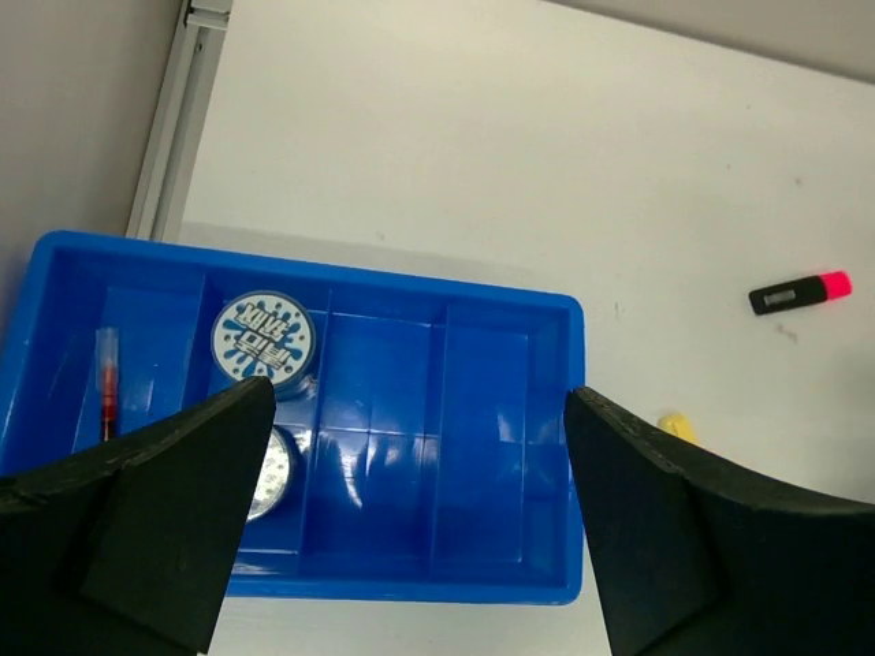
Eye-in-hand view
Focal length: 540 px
What distance separates the thin red pen from the camera?
Answer:
Its depth is about 37cm.
How far off is the tray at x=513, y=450 from the hand's fingertips?
Answer:
About 29cm.
